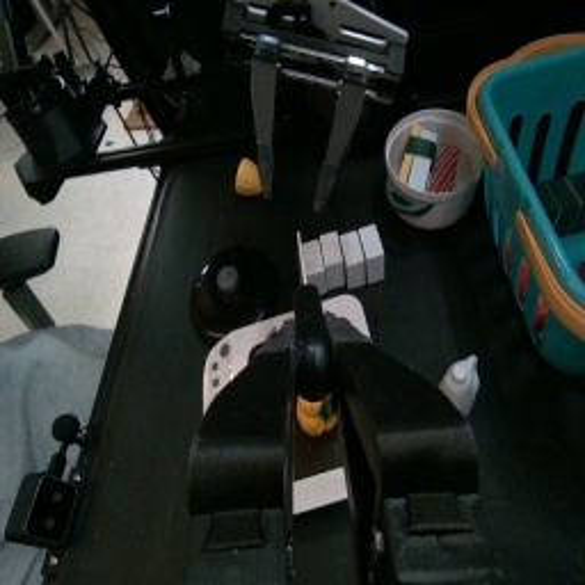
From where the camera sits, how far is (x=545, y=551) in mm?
288

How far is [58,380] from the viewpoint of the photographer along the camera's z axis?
619 mm

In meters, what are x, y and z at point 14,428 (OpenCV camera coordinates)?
(-0.444, 0.162, 0.568)

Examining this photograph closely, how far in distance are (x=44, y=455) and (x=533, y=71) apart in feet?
2.488

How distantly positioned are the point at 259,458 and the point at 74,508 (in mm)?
417

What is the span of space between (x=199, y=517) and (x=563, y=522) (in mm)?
348

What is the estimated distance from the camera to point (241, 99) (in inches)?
27.79

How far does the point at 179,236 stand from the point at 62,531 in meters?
0.326

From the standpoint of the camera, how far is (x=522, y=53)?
0.380 metres

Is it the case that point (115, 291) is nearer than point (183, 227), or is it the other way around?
point (183, 227)

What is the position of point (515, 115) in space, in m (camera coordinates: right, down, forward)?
(0.249, -0.149, 0.397)

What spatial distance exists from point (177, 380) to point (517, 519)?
0.366m

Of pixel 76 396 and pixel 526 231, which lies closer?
pixel 526 231

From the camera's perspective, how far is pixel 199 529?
0.069m

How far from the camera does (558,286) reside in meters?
0.258

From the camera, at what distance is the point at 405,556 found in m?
0.065

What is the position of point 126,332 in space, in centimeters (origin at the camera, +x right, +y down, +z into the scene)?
(-22.9, 4.1, 49.4)

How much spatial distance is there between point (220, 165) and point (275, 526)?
0.612 m

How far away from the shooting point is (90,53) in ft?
8.382

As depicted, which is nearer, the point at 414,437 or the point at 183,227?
the point at 414,437

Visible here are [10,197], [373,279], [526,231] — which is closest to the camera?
[526,231]

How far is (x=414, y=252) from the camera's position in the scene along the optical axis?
457 millimetres

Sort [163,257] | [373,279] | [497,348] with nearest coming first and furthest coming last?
[497,348] → [373,279] → [163,257]
